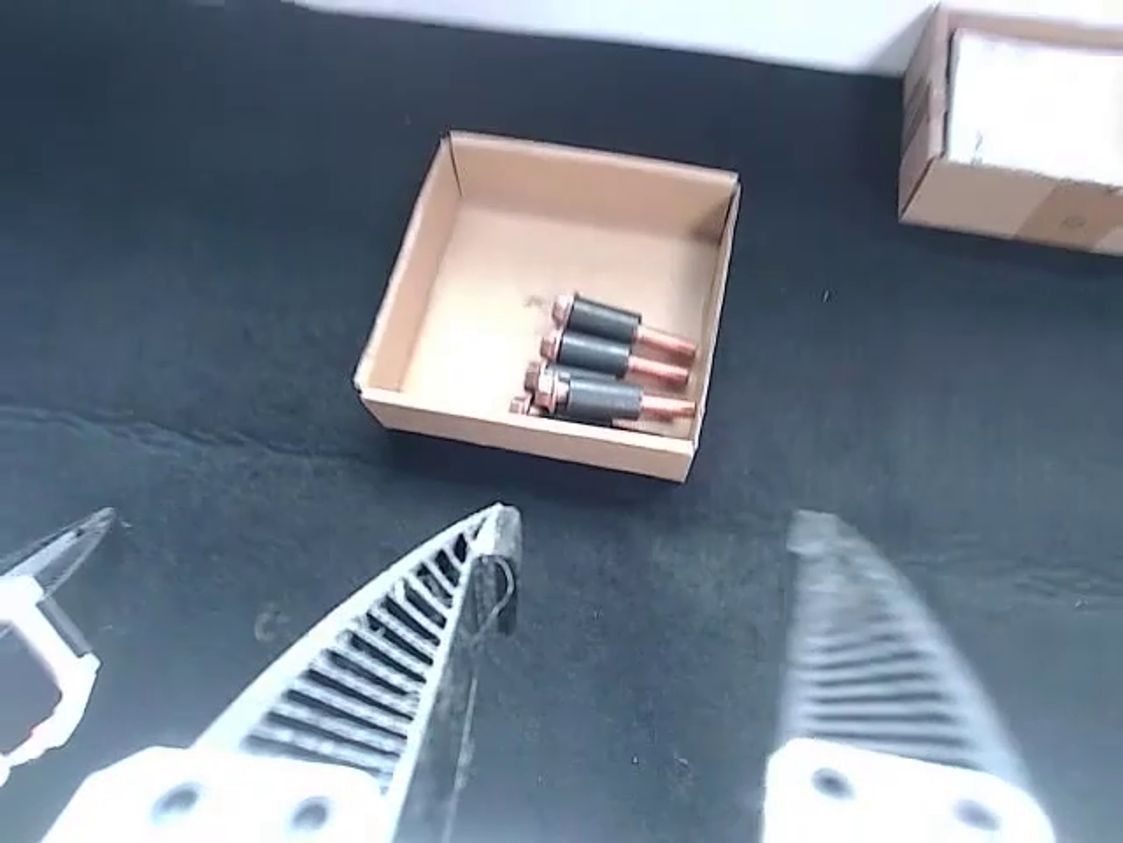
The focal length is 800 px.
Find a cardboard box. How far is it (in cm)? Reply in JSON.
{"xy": [520, 223], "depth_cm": 41.6}
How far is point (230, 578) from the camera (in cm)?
35.9
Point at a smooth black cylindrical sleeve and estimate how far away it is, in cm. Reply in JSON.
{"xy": [579, 350], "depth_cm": 37.3}
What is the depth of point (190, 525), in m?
0.369
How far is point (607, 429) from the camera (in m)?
0.337
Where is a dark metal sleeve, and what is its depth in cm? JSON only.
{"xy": [593, 399], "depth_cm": 35.9}
